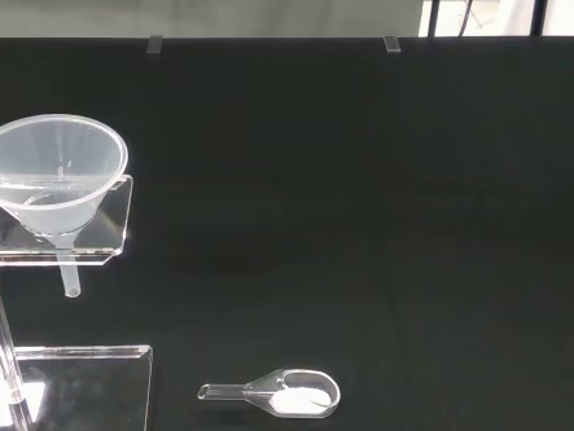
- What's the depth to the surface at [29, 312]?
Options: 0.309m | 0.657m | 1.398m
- 0.657m
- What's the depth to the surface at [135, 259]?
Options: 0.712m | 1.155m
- 0.712m
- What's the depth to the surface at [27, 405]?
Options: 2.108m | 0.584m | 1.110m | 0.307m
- 0.584m
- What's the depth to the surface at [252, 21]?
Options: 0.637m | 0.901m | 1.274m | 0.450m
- 1.274m
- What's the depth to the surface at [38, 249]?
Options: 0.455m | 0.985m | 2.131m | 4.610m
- 0.455m
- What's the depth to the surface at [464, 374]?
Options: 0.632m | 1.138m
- 0.632m
